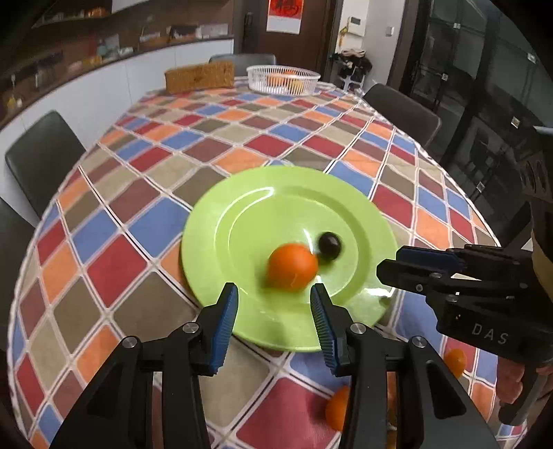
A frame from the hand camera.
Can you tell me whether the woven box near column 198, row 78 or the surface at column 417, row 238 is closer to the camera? The surface at column 417, row 238.
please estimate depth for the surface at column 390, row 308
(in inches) 7.1 in.
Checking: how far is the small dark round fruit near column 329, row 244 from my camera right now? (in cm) 19.1 cm.
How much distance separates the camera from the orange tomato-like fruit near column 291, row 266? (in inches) 6.4 in.
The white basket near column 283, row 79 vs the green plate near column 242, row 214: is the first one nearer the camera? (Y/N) N.
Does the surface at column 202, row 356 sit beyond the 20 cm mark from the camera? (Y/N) N.
